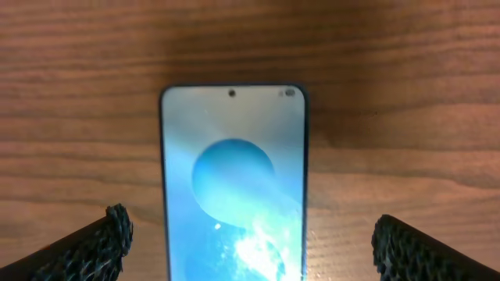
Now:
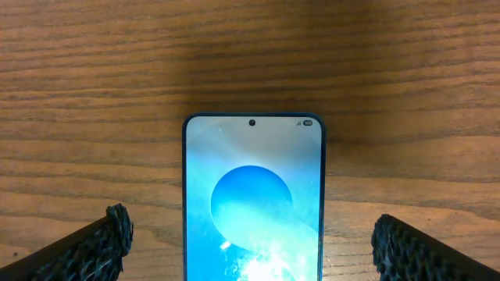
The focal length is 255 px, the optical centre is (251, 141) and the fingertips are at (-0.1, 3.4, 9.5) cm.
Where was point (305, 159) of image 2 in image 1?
[287, 132]
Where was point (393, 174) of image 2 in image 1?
[377, 145]
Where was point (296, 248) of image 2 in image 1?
[279, 222]
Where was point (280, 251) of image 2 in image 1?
[263, 225]
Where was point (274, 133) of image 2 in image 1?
[255, 105]
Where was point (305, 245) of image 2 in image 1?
[288, 219]
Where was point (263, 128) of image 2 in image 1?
[244, 99]
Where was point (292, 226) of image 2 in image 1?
[275, 200]
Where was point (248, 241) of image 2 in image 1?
[231, 217]
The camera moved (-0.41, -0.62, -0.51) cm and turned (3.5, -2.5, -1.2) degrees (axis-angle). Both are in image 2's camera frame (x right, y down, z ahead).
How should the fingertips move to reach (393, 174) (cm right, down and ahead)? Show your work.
Match in image 1: (377, 145)
Lens distortion: small
Corrected for the turn = (377, 145) rotated by (-3.5, 2.5, 1.2) degrees = (391, 164)
Shift in y = 164 − 174 = -10 px
Pixels from centre = 164 − 141 = 23 px
Depth = (focal length × move down − pixels from centre × move ahead) / shift = (255 × (-0.62) − 23 × (-0.51)) / (-10) = (-158.1 − (-11.73)) / (-10) = -146.37 / (-10) = 14.6 cm
Right of the camera = (x − centre x) × depth / focal length = (393 − 251) × 14.6 / 255 = 8.1 cm
Down from the camera = (y − centre y) × depth / focal length = (174 − 141) × 14.6 / 255 = 1.9 cm
Offset = (right, down, depth) − fingertips = (8.1, 1.9, 14.6) − (-0.1, 3.4, 9.5) = (8.2, -1.5, 5.1) cm
Would closing now pinch that exact spot? no
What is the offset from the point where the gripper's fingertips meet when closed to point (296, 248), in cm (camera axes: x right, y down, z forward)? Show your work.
Match in image 1: (279, 222)
Lens distortion: small
Corrected for the turn = (279, 222) rotated by (-3.5, 2.5, 1.2) degrees = (289, 241)
Shift in x = 289 − 296 = -7 px, too small to triangulate
Estimated depth ≈ 13.2 cm
Right of the camera = (x − centre x) × depth / focal length = (296 − 251) × 13.2 / 255 = 2.3 cm
Down from the camera = (y − centre y) × depth / focal length = (248 − 141) × 13.2 / 255 = 5.5 cm
Offset = (right, down, depth) − fingertips = (2.3, 5.5, 13.2) − (-0.1, 3.4, 9.5) = (2.4, 2.1, 3.7) cm
Would closing now pinch that exact spot? no
